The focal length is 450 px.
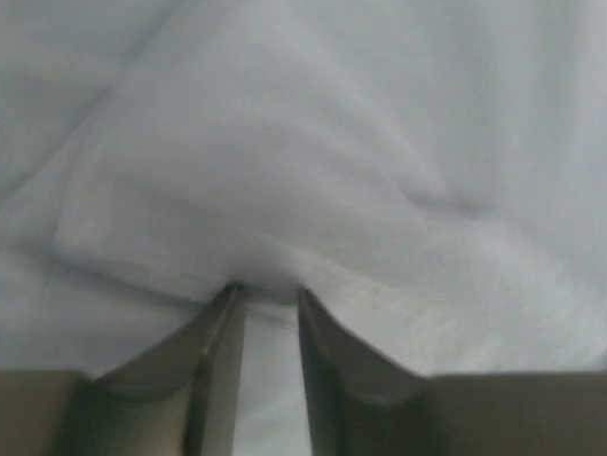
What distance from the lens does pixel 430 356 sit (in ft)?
0.66

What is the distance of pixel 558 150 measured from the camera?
0.17m

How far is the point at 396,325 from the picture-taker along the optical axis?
0.19 metres

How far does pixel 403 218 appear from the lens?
161 millimetres

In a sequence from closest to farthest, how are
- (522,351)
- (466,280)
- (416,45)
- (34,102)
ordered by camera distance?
(34,102) → (416,45) → (466,280) → (522,351)

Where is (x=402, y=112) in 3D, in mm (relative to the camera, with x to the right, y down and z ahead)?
(31, -36, 145)

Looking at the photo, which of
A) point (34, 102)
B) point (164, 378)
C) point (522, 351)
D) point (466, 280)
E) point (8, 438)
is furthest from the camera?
point (522, 351)

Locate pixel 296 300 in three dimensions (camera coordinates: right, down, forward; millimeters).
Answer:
(-3, 25, 155)

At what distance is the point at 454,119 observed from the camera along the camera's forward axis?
5.91 inches

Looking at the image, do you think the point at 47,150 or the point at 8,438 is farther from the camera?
the point at 47,150

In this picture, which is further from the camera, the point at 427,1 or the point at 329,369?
the point at 427,1

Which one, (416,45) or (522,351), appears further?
(522,351)

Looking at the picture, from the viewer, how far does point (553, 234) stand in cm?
18.6

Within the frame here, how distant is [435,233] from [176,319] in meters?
0.10

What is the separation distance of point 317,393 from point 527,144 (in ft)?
0.40

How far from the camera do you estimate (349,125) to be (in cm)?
14.0

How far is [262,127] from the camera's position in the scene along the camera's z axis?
0.13 m

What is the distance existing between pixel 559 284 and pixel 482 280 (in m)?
0.04

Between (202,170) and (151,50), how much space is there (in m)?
0.03

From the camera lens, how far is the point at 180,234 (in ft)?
0.44

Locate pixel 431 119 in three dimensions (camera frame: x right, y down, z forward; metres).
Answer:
(0.041, -0.035, 0.148)

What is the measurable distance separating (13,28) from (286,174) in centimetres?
8.0

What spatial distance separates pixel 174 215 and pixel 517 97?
11.6 centimetres
